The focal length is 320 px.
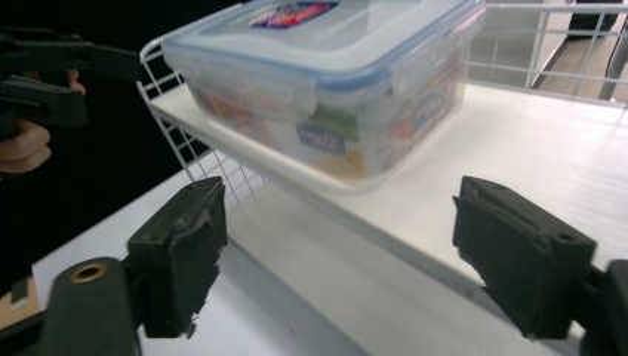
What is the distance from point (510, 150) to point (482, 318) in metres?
0.183

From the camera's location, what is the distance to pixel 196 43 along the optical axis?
0.204 m

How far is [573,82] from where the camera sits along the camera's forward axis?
158.8cm

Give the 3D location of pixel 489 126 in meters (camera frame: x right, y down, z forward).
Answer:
(0.107, -0.031, 0.194)

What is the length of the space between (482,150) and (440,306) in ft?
0.603

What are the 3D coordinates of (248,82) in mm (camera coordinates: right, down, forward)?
(-34, -49, 166)

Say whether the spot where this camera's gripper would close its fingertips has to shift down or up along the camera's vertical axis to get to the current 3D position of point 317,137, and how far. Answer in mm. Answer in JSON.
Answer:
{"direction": "up", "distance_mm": 27}

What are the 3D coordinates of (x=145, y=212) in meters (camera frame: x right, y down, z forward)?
(-0.277, 0.058, 0.530)

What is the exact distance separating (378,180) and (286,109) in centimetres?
6.0

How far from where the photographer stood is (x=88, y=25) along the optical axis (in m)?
0.840

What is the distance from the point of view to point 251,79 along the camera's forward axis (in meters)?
0.163

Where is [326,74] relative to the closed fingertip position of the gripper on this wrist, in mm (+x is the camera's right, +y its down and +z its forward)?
(-3, -49, 21)

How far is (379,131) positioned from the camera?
5.96 inches

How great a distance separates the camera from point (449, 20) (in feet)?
0.500

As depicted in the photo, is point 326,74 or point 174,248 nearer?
point 174,248

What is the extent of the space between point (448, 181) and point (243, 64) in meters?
0.121

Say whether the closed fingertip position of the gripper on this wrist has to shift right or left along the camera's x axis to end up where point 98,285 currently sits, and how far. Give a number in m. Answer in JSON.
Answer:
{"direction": "left", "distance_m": 0.048}

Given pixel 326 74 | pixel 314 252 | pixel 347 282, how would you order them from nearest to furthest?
pixel 326 74, pixel 347 282, pixel 314 252

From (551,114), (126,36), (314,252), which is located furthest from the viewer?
(126,36)

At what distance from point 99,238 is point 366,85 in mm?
536

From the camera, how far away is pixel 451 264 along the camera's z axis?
13.2cm

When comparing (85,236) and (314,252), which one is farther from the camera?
(85,236)

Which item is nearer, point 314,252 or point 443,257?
point 443,257

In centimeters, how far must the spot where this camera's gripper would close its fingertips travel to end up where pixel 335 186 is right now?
6.4

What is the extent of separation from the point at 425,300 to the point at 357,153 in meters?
0.217

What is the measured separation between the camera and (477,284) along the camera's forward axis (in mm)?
121

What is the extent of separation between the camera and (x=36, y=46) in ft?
0.796
